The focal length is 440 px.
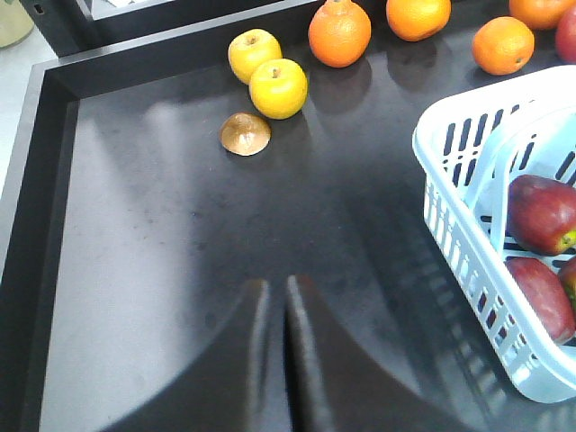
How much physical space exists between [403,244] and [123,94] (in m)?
0.505

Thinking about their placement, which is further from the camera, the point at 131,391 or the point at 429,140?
the point at 131,391

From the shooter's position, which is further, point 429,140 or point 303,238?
point 303,238

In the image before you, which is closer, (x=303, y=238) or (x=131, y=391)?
(x=131, y=391)

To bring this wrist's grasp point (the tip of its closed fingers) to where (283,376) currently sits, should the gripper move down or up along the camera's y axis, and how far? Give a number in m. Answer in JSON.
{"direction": "down", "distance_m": 0.146}

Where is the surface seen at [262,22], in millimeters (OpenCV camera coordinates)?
(-24, -273, 700)

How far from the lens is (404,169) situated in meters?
0.564

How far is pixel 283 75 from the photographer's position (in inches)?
23.83

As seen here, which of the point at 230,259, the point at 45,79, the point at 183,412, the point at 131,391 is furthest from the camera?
the point at 45,79

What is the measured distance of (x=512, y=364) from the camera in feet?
1.255

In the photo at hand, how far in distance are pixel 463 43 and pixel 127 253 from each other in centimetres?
57.0

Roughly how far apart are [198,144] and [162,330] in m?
0.271

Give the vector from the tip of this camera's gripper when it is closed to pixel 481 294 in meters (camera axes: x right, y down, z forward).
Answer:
(0.179, 0.056, 0.277)

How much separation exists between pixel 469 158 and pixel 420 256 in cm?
11.7

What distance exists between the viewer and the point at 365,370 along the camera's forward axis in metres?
0.077

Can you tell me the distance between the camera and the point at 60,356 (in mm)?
485

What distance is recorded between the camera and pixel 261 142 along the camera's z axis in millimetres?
614

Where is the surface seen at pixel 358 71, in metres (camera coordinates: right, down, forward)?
(0.123, -0.192, 0.682)

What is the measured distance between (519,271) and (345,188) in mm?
222

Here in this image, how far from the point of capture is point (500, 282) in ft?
1.054

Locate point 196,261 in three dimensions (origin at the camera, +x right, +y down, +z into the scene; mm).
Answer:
(-96, 76, 529)

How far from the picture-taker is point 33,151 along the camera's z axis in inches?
23.62

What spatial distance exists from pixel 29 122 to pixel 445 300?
578 millimetres

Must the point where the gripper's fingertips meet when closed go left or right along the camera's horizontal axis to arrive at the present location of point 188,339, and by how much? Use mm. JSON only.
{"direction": "left", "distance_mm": 95}

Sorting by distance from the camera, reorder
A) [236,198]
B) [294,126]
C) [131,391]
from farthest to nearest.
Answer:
[294,126], [236,198], [131,391]

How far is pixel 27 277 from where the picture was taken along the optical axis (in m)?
0.519

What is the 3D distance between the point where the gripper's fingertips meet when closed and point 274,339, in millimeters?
362
